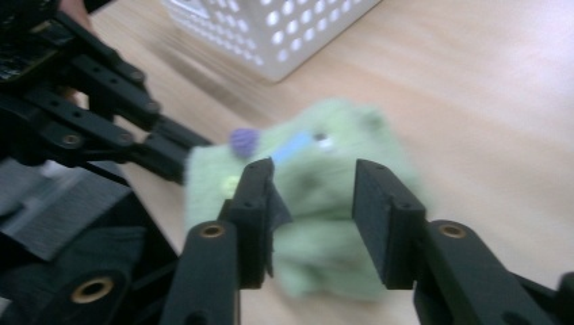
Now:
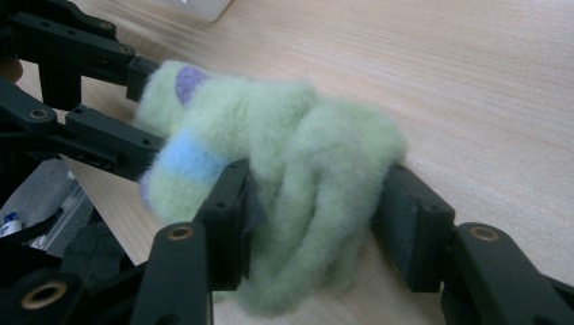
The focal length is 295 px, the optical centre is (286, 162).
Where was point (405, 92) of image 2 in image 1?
[431, 173]
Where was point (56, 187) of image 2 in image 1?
[24, 183]
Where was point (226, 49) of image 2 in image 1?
[287, 107]
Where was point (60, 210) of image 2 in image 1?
[22, 207]
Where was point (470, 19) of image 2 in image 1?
[480, 132]
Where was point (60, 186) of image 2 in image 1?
[29, 182]
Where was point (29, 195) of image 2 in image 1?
out of view
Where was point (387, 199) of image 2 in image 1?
on the gripper
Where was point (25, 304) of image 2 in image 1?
on the gripper
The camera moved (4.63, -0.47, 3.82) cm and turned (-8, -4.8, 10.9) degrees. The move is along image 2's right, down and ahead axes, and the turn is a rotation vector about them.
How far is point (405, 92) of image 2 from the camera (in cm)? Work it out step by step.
Same point in image 1: (431, 173)
Lens distortion: small
With the camera's turn undone = (431, 173) rotated by (8, 4.8, -10.9) degrees = (460, 100)
Parallax in x = 460 - 405 = 55 px
Pixels from centre = 460 - 286 = 174 px
Depth = (focal length × move right - pixels from centre × move ahead) / parallax = (295 × 4.63 - 174 × 3.82) / 55 = (1365.85 - 664.68) / 55 = 701.17 / 55 = 12.7 cm
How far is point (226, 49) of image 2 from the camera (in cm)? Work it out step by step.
Same point in image 1: (287, 107)
Lens distortion: small
With the camera's turn undone = (287, 107) rotated by (8, 4.8, -10.9) degrees = (297, 61)
Parallax in x = 297 - 226 = 71 px
Pixels from centre = 297 - 286 = 11 px
Depth = (focal length × move right - pixels from centre × move ahead) / parallax = (295 × 4.63 - 11 × 3.82) / 71 = (1365.85 - 42.02) / 71 = 1323.83 / 71 = 18.6 cm
